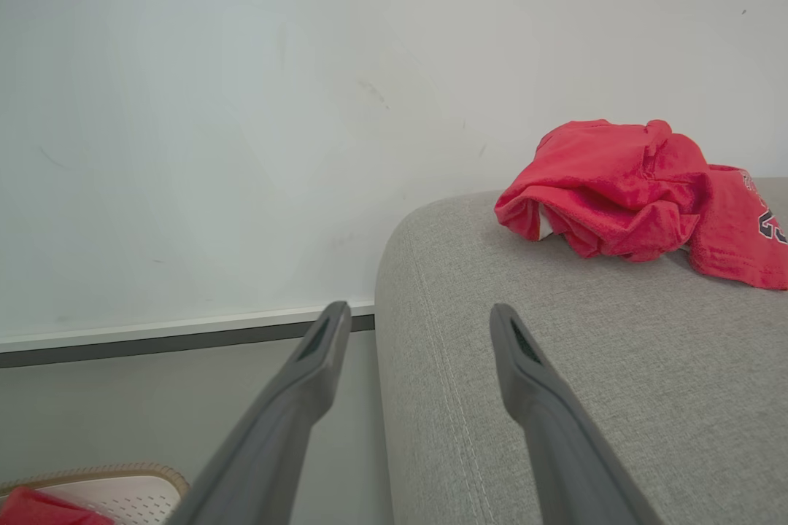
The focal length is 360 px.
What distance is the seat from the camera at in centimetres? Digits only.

19.5

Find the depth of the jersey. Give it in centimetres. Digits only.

25.1

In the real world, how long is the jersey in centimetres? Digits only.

18.9

